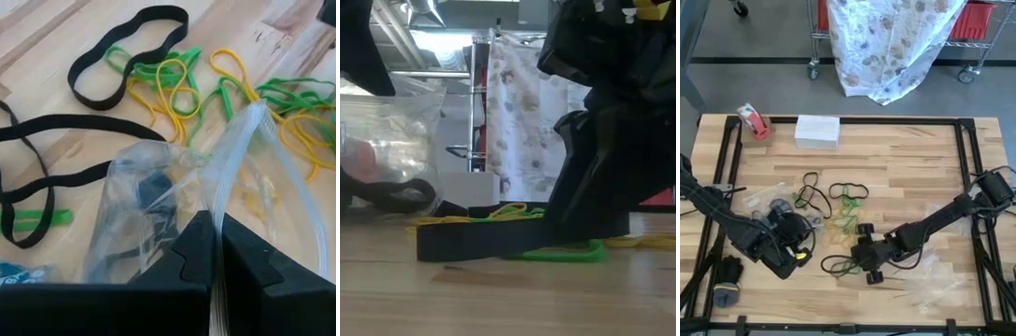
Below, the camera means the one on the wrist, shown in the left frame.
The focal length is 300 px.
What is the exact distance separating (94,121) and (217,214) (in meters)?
0.191

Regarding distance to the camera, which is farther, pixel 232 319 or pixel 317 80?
pixel 317 80

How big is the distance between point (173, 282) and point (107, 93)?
9.76 inches

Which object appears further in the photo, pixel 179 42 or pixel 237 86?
pixel 179 42

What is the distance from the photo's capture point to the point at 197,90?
0.912 ft

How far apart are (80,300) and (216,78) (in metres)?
0.275

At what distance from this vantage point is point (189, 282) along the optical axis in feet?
0.187

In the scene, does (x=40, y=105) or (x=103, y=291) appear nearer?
(x=103, y=291)

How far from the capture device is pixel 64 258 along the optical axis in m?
0.220

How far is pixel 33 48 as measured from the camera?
309 millimetres

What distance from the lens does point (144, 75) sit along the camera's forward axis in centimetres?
27.6

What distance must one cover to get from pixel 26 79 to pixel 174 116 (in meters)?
0.149

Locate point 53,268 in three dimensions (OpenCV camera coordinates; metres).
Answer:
(-0.081, 0.071, 0.215)

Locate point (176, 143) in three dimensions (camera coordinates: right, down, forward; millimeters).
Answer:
(8, -21, 256)

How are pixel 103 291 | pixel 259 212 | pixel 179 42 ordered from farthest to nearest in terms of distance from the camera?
pixel 179 42, pixel 259 212, pixel 103 291

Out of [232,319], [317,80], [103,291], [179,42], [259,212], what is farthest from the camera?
[179,42]

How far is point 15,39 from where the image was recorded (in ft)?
1.032

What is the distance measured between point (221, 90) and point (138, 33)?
0.112m

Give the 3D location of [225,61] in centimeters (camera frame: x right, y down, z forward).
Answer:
(5.6, -10.3, 29.4)

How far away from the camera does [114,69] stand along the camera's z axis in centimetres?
29.3

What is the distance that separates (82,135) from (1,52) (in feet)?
0.449

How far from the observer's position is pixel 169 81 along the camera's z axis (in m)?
0.278

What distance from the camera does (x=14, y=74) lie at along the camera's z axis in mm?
295
